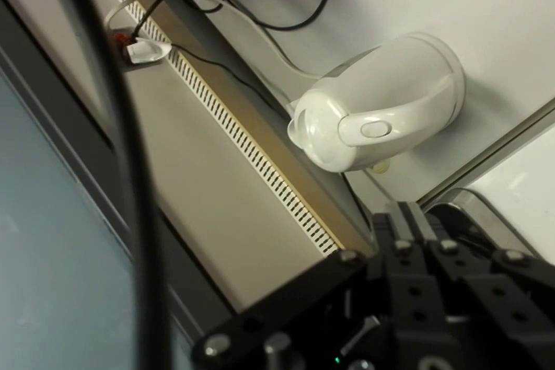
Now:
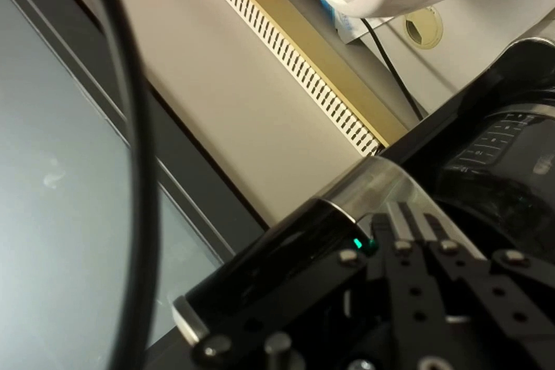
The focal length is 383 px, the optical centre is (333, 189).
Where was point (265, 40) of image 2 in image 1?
[247, 150]
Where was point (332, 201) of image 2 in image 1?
hidden
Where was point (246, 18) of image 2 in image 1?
[233, 130]
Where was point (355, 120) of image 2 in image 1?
[318, 224]
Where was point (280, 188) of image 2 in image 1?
[250, 279]
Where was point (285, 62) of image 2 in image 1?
[263, 169]
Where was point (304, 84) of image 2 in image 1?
[277, 189]
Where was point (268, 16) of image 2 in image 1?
[253, 134]
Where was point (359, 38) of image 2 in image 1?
hidden
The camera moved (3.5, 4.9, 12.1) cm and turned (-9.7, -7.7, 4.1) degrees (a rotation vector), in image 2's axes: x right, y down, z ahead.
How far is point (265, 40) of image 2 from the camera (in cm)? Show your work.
Same point in image 1: (247, 150)
Lens distortion: small
With the camera's turn undone = (247, 150) rotated by (9.7, 7.7, -4.1) degrees = (293, 89)
Disparity in y = 89 - 40 = 49 px
Pixels from centre = 89 - 189 = -100 px
Depth = (focal length · move down - pixels from centre · move ahead) / disparity = (383 · 4.9 - (-100) · 12.1) / 49 = (1876.7 - (-1210)) / 49 = 3086.7 / 49 = 63.0 cm
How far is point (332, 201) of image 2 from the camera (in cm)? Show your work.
Same point in image 1: hidden, so can't triangulate
Estimated depth ≈ 21.3 cm
